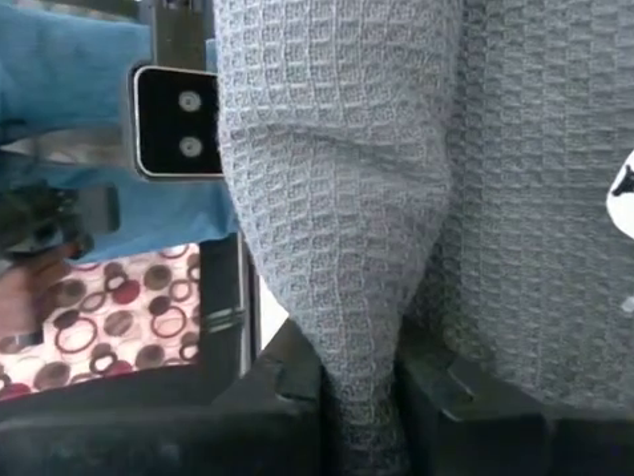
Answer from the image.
The z-distance from the camera to the spot at pixel [285, 87] is 0.080m.
Of the spot at pixel [497, 162] and the spot at pixel [309, 390], the one farther from the camera is the spot at pixel [497, 162].
The range from the camera to the spot at pixel [387, 142] is 0.083m.
The range from the camera to the spot at pixel [342, 278] is 0.079m.
The z-distance from the camera to the spot at pixel [346, 214] is 0.081m.
